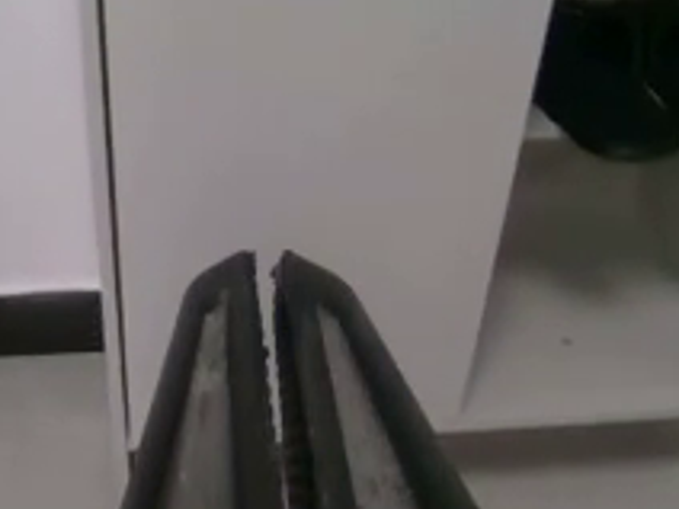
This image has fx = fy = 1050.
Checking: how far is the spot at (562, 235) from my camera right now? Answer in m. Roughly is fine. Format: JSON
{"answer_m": 0.92}
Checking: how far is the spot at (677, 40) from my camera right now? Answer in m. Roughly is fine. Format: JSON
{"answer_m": 0.75}
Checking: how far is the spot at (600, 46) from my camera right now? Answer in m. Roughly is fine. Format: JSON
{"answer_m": 0.75}
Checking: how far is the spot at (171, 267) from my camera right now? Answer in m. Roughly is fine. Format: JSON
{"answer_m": 0.59}
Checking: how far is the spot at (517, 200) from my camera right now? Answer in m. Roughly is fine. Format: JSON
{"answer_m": 0.94}
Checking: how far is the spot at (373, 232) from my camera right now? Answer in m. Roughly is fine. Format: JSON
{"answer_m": 0.62}
